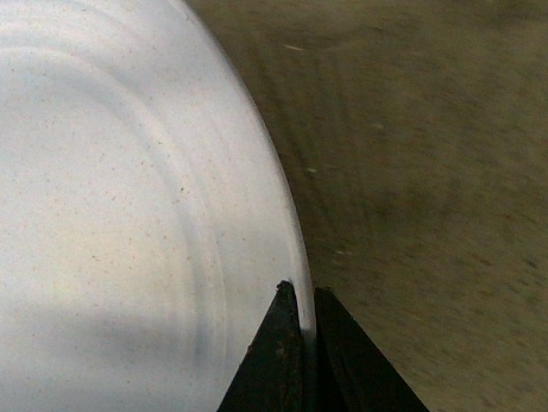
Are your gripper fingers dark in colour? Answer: Yes, my gripper fingers are dark.
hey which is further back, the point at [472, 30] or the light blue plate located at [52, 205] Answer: point at [472, 30]
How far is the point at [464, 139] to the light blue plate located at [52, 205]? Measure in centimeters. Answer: 21.0
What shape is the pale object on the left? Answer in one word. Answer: Round
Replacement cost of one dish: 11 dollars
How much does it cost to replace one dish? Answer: 11 dollars
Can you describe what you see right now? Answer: I see part of a pale, round, plate-like object with small specks on it, over a blurry brown surface, with my dark gripper fingers at its rim.
